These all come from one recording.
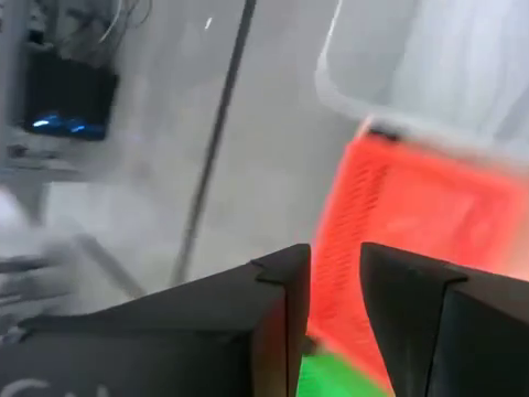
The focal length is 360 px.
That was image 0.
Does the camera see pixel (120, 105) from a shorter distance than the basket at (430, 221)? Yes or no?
No
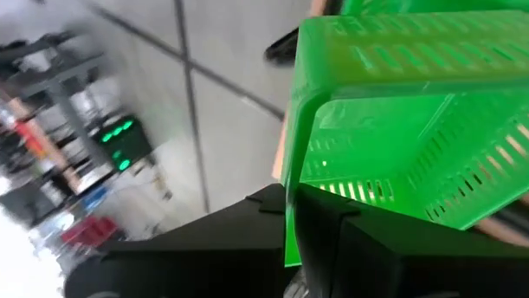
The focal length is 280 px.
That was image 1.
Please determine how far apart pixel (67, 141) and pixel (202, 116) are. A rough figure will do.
1950 millimetres
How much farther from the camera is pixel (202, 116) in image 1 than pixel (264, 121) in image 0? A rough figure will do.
856 millimetres
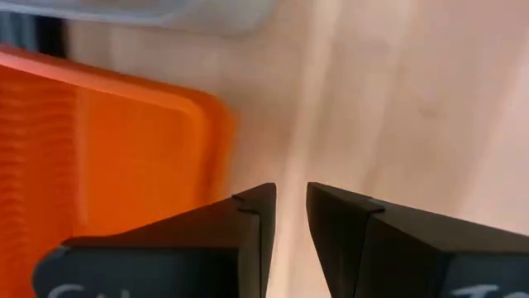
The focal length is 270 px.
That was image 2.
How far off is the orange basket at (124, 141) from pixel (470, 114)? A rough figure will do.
208 millimetres
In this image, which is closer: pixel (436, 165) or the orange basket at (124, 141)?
Pixel (436, 165)
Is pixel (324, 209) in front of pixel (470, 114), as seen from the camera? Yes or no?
Yes
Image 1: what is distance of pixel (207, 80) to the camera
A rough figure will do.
1784 millimetres
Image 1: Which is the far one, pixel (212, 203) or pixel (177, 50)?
Pixel (212, 203)
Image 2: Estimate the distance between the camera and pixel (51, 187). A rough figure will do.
188 millimetres
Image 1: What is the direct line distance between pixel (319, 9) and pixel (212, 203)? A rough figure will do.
2710 millimetres
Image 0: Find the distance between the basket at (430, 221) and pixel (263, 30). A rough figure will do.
1093 millimetres
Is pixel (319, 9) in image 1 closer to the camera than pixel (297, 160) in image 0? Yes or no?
Yes
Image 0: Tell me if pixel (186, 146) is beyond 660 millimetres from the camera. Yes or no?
Yes
